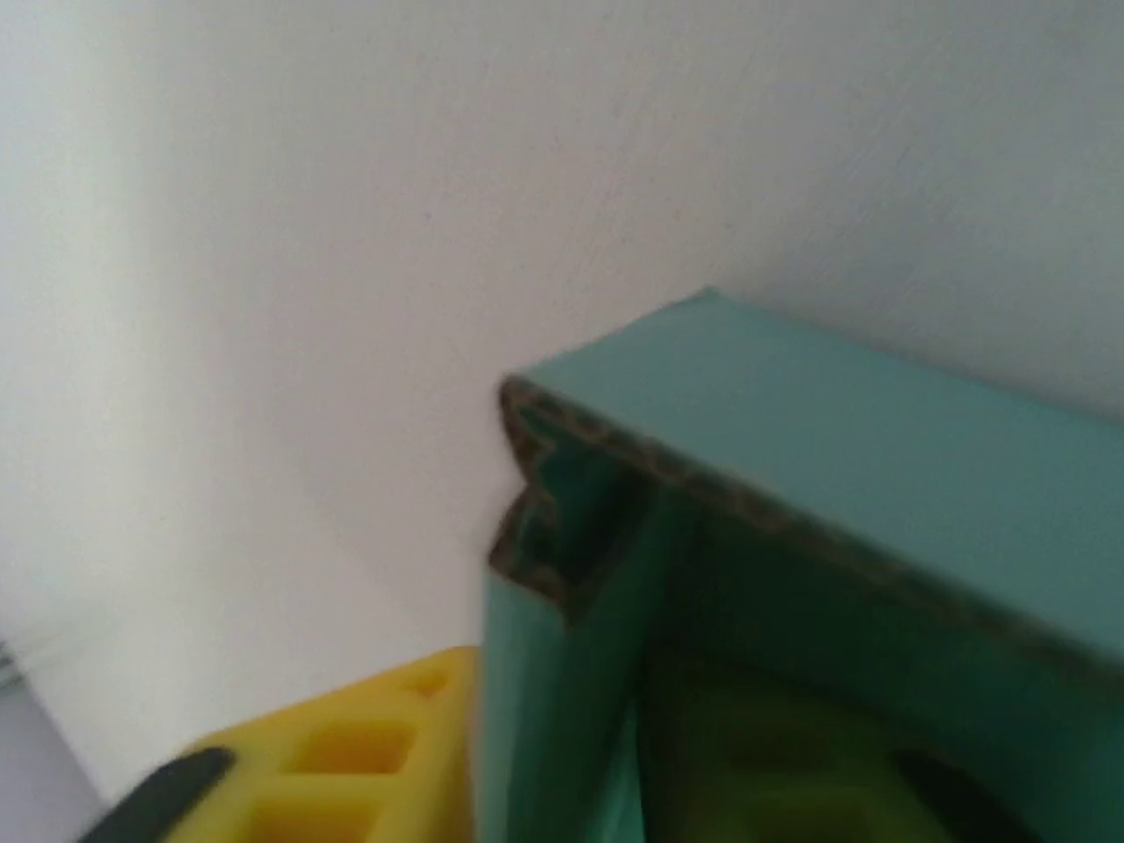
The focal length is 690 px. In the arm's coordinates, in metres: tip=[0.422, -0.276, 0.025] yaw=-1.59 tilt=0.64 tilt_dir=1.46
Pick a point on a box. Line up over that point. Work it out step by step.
Box: pixel (785, 501)
Going straight down, the gripper lands at: (607, 640)
Gap right in the picture ≈ 0.031 m
Gap up in the picture ≈ 0.046 m
Picture right, in the arm's axes = (cos(yaw), sin(yaw)) = (cos(-1.59), sin(-1.59)) = (-0.019, -1.000)
Picture up, in the arm's axes = (-sin(yaw), cos(yaw)) = (1.000, -0.019)
Move = gap right × picture right + gap up × picture up = 0.031 × (-0.019, -1.000) + 0.046 × (1.000, -0.019) = (0.045, -0.032) m
New position = tip + move = (0.422, -0.276) + (0.045, -0.032) = (0.467, -0.308) m
Length of the move = √(0.045² + (-0.032)²) = 0.055 m
Lined up already (within 0.02 m)? 0.055 ≥ 0.02, so no
